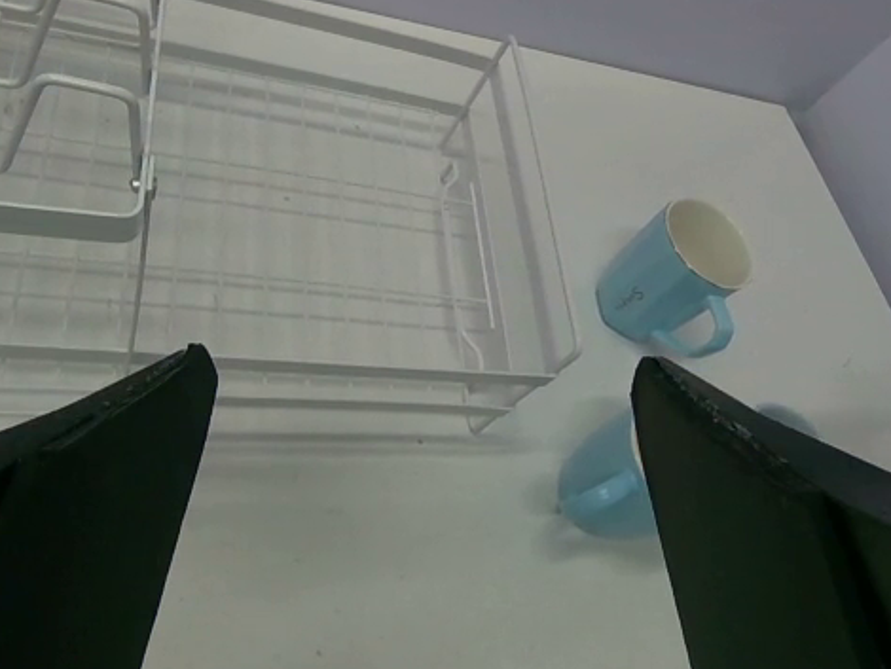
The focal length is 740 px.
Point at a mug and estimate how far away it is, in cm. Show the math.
Location: (677, 271)
Endpoints: (656, 341), (699, 201)
Apparent size = √((699 − 656)² + (341 − 201)²) = 146 px
Real size ≈ 11.4 cm
Distance from the camera = focal length × real size / apparent size = 740 × 11.4 / 146 = 57.8 cm
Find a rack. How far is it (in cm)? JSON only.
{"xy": [336, 224], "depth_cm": 55.8}
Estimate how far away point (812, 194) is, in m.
0.872
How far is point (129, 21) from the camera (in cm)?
56.9
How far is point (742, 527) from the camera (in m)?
0.095
